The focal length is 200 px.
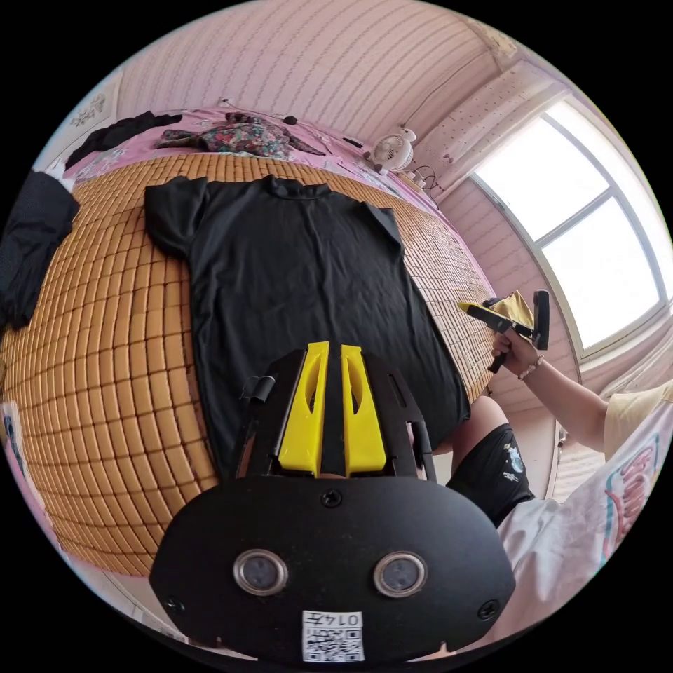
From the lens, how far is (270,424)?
0.071 metres

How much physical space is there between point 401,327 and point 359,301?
0.108m

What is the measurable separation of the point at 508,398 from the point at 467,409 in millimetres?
1766

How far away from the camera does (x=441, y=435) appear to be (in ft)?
1.156

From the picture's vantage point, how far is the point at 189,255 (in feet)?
0.746

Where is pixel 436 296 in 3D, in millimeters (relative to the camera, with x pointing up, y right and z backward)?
(143, 292, -542)

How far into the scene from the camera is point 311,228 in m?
0.394

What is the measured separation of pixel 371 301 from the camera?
388 mm

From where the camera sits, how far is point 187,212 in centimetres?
23.4

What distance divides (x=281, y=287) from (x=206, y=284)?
11.6 cm

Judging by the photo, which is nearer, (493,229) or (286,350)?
(286,350)

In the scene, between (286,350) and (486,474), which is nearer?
(286,350)

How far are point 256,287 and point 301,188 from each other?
355 millimetres

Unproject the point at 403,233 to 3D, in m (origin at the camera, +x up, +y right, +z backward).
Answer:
(0.396, 0.231, -0.622)

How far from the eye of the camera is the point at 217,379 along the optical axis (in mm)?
207

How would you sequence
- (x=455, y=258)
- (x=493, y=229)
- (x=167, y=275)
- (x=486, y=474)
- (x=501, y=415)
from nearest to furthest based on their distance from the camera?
(x=167, y=275)
(x=486, y=474)
(x=501, y=415)
(x=455, y=258)
(x=493, y=229)

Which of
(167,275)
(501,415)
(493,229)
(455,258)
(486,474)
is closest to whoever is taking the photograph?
(167,275)

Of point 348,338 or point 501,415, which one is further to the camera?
point 501,415

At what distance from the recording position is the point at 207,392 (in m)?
0.196

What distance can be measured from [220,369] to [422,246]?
2.467 feet

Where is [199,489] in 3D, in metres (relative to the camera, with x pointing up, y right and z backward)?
(-0.164, -0.157, -0.150)

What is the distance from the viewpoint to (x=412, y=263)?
552 millimetres

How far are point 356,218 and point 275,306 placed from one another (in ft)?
1.298
